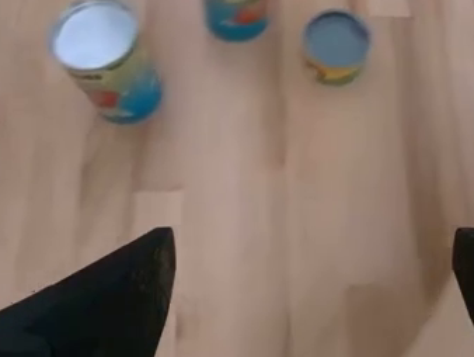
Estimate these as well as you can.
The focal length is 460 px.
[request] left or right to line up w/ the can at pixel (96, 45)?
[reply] left
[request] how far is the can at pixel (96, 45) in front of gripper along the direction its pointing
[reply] about 10.4 in
